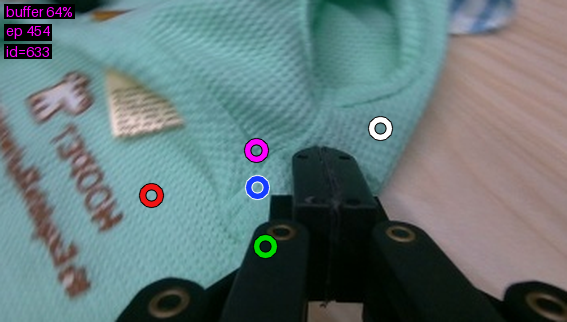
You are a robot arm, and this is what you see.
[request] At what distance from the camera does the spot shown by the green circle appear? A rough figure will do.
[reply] 7 cm.
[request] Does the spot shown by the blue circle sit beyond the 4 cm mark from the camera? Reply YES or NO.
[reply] YES.
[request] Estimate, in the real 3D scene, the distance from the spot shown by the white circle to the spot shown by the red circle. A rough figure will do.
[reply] 7 cm.
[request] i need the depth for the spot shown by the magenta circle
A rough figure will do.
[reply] 10 cm.
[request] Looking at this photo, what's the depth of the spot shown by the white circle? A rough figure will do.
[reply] 10 cm.
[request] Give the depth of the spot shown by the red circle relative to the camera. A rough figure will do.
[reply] 10 cm.
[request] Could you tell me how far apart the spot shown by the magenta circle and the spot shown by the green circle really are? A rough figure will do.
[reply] 4 cm.
